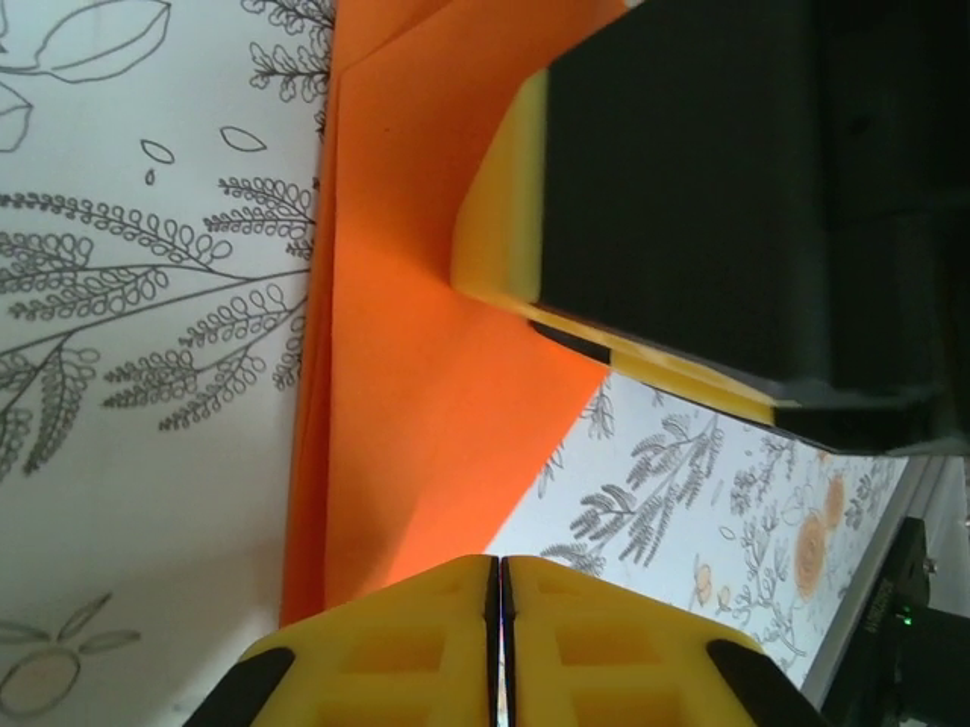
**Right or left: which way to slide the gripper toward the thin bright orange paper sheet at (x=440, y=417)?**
Left

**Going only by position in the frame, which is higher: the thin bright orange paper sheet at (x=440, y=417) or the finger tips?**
The thin bright orange paper sheet at (x=440, y=417)

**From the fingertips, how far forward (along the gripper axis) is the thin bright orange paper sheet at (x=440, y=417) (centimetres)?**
3.5 cm

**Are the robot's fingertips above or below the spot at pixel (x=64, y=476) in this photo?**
Below

